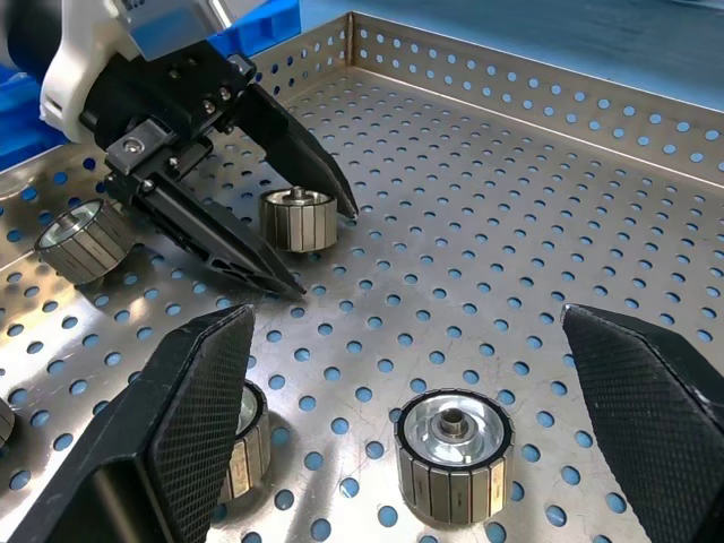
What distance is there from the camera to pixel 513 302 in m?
0.198

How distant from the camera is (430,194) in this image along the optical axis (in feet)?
0.810

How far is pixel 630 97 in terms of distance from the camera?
0.881 feet

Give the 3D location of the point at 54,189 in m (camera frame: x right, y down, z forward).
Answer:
(-0.145, -0.040, 0.212)

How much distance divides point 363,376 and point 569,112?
0.228 m

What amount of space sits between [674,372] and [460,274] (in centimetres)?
14.3

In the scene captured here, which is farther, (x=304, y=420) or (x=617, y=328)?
(x=304, y=420)

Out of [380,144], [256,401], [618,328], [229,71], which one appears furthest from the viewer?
[380,144]

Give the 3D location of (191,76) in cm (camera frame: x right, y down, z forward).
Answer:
(-6.3, -7.5, 16.9)

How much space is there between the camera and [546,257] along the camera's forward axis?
215 millimetres

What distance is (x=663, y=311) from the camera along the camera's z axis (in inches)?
7.59

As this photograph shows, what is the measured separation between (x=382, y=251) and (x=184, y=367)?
0.155 meters

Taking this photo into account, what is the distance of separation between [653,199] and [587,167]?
1.59 inches

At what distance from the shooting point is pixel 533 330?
0.186 meters

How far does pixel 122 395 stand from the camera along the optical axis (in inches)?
2.54

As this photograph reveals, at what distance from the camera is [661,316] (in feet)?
0.634

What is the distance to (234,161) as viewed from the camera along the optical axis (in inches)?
10.43

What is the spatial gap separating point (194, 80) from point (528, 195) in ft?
0.589

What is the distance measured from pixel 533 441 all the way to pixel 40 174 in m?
0.238

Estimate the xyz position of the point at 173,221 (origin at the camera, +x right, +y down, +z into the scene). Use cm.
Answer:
(-6.9, -1.9, 16.9)

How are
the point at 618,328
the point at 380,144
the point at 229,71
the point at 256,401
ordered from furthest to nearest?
1. the point at 380,144
2. the point at 229,71
3. the point at 256,401
4. the point at 618,328

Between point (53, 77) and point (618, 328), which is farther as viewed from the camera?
point (53, 77)

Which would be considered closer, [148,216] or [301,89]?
[148,216]
